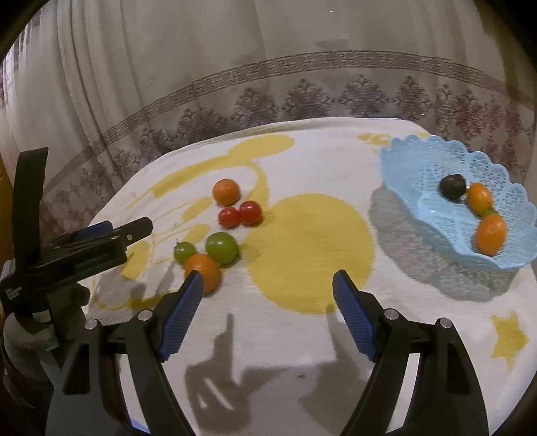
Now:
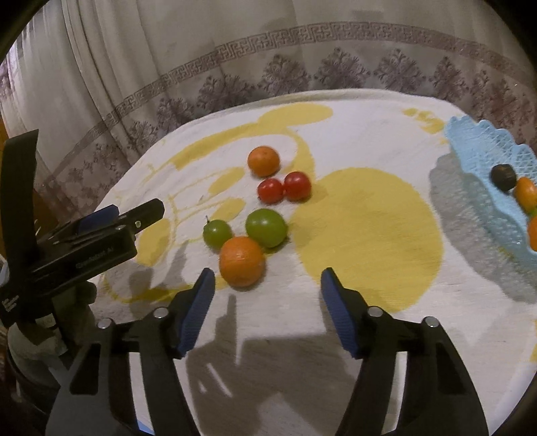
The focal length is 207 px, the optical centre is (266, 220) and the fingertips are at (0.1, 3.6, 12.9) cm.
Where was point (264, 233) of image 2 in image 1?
[219, 252]
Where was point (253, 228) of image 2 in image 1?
[211, 247]
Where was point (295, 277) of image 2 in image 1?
[243, 286]
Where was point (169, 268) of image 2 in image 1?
[148, 281]
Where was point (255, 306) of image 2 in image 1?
[212, 309]
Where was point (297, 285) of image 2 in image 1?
[245, 293]
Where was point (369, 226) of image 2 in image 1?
[309, 243]
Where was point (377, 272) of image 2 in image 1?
[311, 280]
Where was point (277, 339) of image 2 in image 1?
[228, 335]
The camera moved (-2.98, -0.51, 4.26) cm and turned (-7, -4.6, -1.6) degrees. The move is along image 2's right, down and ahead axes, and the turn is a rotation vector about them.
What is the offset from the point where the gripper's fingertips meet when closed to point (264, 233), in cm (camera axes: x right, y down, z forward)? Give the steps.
Same point in image 1: (219, 252)
Lens distortion: small
Corrected for the turn = (219, 252) rotated by (7, 4.6, 1.6) degrees = (236, 225)
Parallax in x = 236 − 264 = -28 px
Pixels from centre = 236 − 266 = -30 px
Depth = (focal length × move right − pixels from centre × move ahead) / parallax = (207 × (-2.98) − (-30) × 4.26) / (-28) = (-616.86 − (-127.8)) / (-28) = -489.06 / (-28) = 17.5 cm
Right of the camera = (x − centre x) × depth / focal length = (264 − 266) × 17.5 / 207 = -0.2 cm
Down from the camera = (y − centre y) × depth / focal length = (233 − 220) × 17.5 / 207 = 1.1 cm
Offset = (right, down, depth) − fingertips = (-0.2, 1.1, 17.5) − (0.1, 3.6, 12.9) = (-0.3, -2.5, 4.6) cm
Would closing now pinch that exact spot? no
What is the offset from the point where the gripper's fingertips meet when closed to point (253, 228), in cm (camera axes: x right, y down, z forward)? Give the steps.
Same point in image 1: (211, 247)
Lens distortion: too large to triangulate
Depth by eye ≈ 16.8 cm
Right of the camera = (x − centre x) × depth / focal length = (253 − 266) × 16.8 / 207 = -1.1 cm
Down from the camera = (y − centre y) × depth / focal length = (228 − 220) × 16.8 / 207 = 0.6 cm
Offset = (right, down, depth) − fingertips = (-1.1, 0.6, 16.8) − (0.1, 3.6, 12.9) = (-1.2, -3.0, 3.9) cm
Would closing now pinch that exact spot? no
